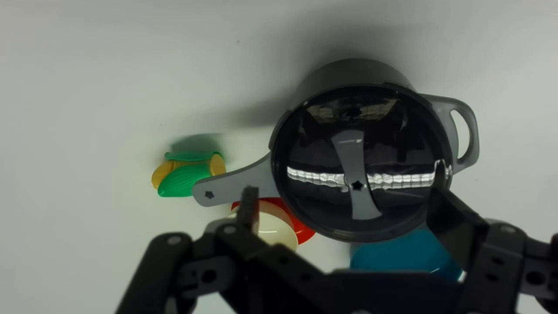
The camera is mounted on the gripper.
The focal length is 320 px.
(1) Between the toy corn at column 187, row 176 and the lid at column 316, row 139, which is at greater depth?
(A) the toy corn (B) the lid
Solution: (A)
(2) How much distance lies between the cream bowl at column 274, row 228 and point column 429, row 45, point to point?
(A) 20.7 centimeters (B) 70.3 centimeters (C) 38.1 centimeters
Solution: (A)
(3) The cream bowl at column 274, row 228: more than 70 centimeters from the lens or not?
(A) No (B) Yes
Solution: (A)
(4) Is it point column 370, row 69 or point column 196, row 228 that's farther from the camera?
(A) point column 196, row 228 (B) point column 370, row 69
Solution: (A)
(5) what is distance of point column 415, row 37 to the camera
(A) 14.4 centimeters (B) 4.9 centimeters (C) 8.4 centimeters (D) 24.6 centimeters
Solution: (D)
